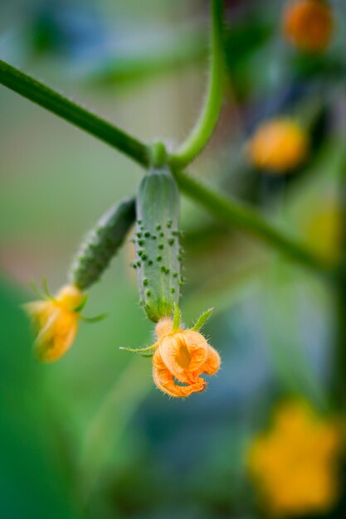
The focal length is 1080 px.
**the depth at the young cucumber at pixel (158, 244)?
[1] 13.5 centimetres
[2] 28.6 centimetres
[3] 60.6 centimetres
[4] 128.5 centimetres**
2

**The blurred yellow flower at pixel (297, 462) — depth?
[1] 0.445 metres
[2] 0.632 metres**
1

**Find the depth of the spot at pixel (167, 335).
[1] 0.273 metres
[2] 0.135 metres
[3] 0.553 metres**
1

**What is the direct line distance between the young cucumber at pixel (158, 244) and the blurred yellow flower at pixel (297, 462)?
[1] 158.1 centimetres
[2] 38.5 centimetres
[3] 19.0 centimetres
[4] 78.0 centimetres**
3

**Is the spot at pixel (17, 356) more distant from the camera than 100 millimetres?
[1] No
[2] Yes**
2

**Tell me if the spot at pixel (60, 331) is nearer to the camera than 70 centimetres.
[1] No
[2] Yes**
2

